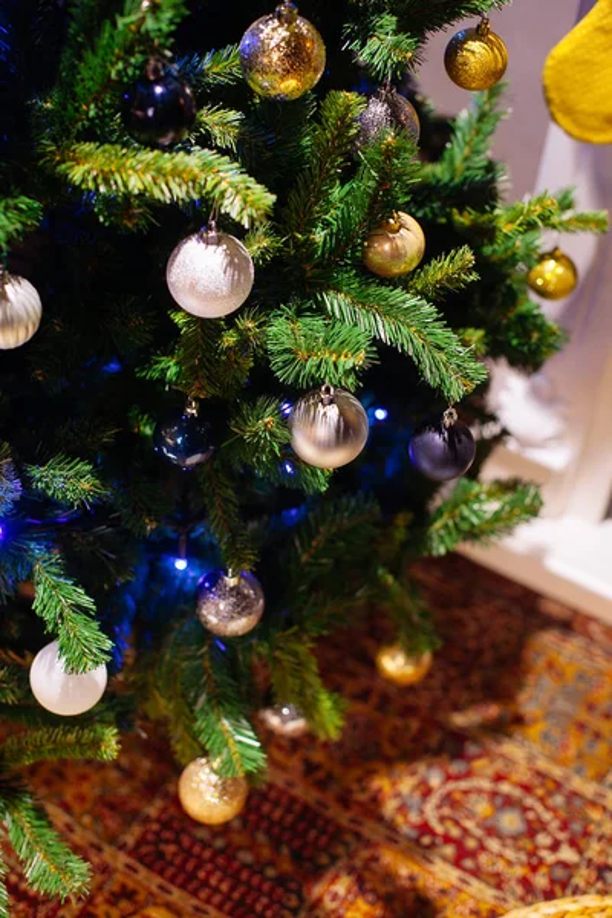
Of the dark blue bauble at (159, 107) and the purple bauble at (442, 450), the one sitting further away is the purple bauble.
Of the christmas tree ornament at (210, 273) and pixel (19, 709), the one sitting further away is pixel (19, 709).
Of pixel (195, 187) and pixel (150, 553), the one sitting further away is pixel (150, 553).
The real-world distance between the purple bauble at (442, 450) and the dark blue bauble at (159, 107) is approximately 15.5 inches.
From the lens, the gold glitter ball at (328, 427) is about 46.4 inches away.
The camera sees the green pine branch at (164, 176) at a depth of 42.5 inches.
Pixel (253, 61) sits 44.7 inches from the camera.
